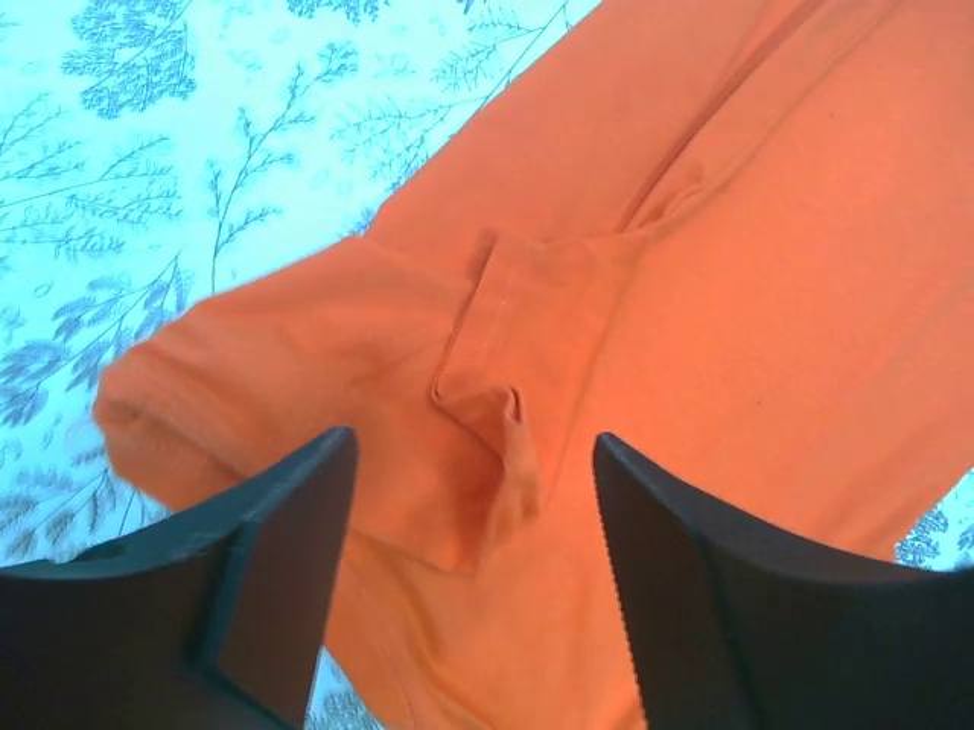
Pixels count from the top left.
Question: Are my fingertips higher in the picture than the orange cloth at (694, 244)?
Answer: no

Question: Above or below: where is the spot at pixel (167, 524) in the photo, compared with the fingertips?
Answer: below

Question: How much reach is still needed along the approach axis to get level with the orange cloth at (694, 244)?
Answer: around 15.6 cm

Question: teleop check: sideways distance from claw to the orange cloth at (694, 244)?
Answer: right 10.9 cm

